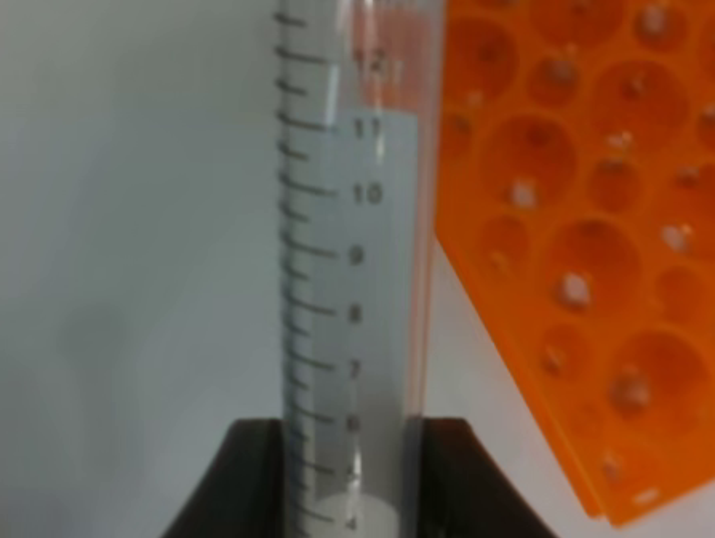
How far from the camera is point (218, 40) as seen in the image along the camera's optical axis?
321mm

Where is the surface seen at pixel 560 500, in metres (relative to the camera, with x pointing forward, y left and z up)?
(0.320, -0.065, -0.074)

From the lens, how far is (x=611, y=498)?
0.29m

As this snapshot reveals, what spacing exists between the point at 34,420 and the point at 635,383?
18.9 centimetres

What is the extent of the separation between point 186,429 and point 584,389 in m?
0.12

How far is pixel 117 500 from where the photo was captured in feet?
1.03

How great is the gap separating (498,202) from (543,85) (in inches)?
1.39

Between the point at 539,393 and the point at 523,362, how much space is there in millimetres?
10

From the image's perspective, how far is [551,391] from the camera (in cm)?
29.0

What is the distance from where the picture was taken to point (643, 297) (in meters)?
0.28

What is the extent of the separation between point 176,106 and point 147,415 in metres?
0.10

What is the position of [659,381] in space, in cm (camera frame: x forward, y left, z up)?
(28.1, -8.5, -3.2)

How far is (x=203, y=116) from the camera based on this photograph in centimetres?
32.1

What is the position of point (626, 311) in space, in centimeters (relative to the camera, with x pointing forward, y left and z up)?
(27.7, -7.5, -1.2)

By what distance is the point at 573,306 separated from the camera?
281 mm

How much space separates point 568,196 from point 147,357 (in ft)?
0.47

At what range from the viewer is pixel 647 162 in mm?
276

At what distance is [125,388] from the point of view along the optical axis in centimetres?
31.8
